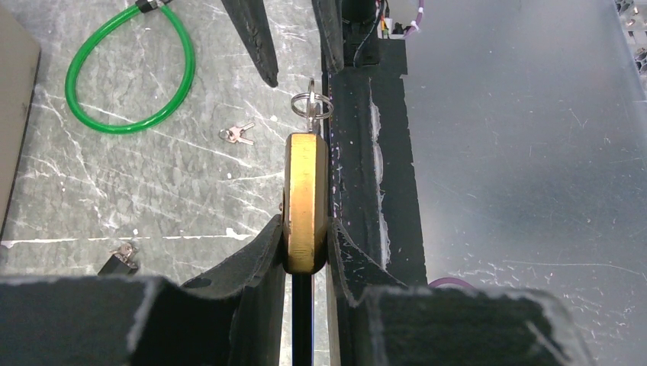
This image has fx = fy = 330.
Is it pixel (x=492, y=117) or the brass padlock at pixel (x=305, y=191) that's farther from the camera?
pixel (x=492, y=117)
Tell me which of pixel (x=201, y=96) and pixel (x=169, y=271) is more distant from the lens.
pixel (x=201, y=96)
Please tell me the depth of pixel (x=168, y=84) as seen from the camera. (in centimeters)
50.0
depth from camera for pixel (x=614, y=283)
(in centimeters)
43.2
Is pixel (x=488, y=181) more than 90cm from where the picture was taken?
no
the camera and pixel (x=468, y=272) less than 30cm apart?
no
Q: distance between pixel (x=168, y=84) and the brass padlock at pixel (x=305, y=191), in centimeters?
48.4
